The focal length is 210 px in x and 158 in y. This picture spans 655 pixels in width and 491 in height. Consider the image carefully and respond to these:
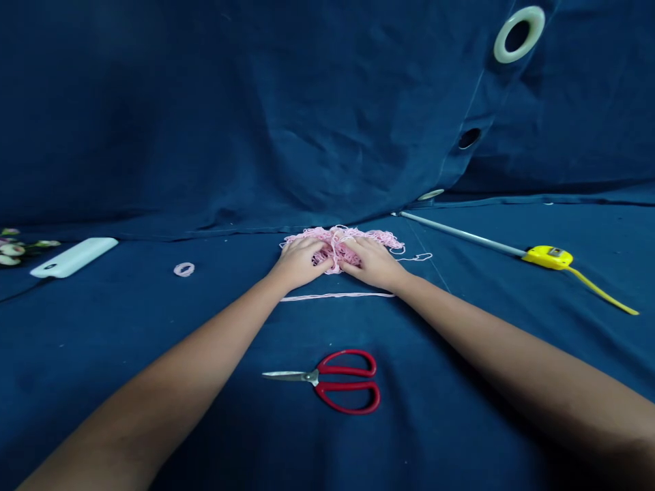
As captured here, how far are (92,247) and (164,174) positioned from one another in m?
0.284

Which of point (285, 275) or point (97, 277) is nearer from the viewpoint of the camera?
point (285, 275)

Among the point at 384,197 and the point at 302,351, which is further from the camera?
the point at 384,197

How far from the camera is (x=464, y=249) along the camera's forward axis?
18.68 inches

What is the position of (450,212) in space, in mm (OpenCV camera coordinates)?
(370, -133, 643)

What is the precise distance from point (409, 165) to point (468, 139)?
0.446 ft

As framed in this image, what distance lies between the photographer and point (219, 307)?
0.388 metres

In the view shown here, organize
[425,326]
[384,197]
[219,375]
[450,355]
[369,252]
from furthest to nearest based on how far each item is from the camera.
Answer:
[384,197] → [369,252] → [425,326] → [450,355] → [219,375]

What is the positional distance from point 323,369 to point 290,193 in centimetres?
44.8

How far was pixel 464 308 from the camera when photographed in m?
0.291

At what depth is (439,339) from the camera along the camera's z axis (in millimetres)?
308

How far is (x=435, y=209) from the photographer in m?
0.643

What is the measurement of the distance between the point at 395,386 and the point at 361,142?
1.719 ft

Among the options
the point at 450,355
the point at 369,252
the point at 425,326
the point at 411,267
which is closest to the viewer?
the point at 450,355

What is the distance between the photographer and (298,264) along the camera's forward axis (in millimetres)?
386

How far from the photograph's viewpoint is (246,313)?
306mm

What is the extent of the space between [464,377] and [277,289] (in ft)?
0.955

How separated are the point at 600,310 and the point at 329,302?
16.67 inches

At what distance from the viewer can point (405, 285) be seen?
34.1 centimetres

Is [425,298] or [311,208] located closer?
[425,298]

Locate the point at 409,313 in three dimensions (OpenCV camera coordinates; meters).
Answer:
(0.131, 0.144, 0.345)

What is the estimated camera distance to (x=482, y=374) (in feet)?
0.840

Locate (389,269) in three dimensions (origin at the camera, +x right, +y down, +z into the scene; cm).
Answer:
(10.5, 5.4, 36.1)
